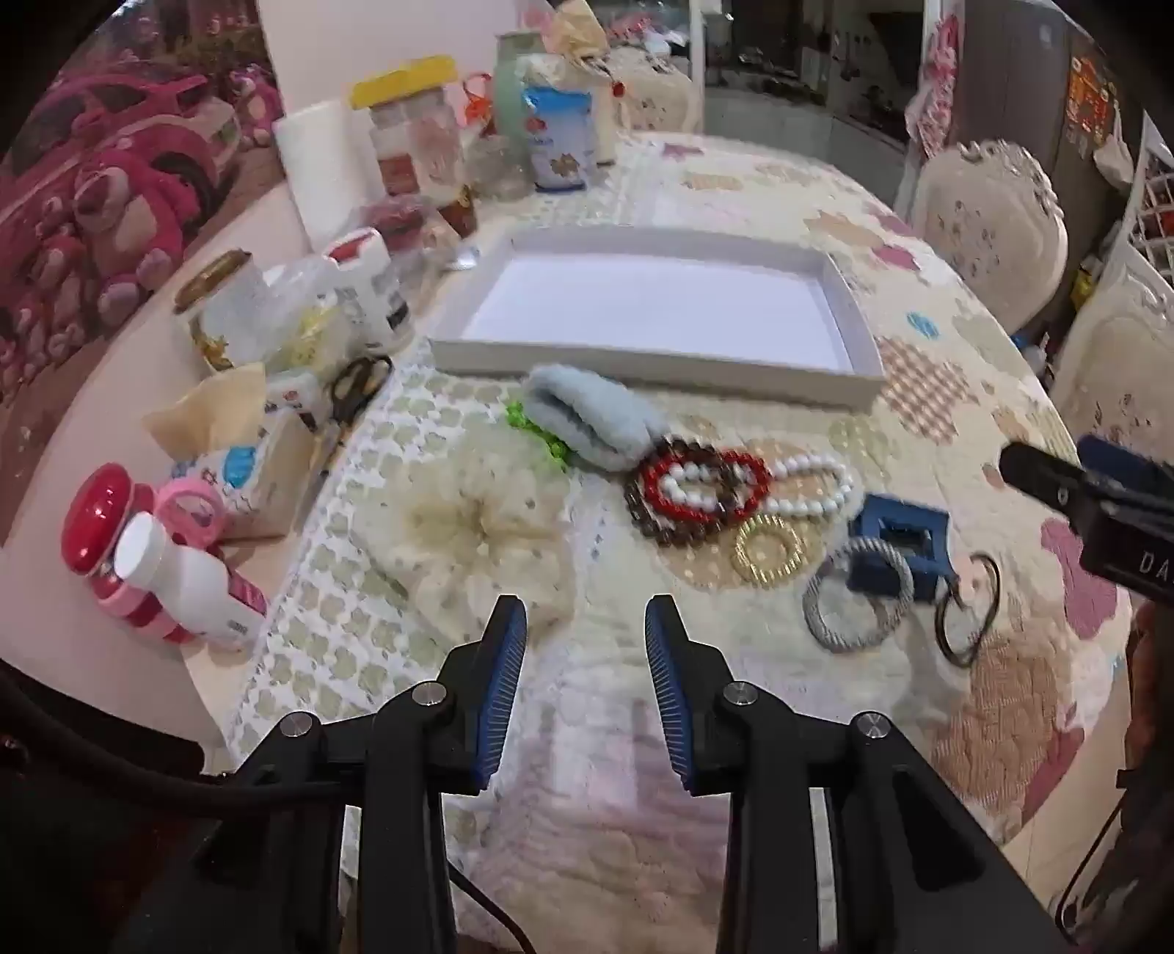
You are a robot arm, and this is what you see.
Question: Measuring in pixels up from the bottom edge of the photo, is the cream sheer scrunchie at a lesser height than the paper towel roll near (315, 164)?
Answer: Yes

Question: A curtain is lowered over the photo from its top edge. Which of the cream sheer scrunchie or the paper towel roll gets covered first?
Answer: The paper towel roll

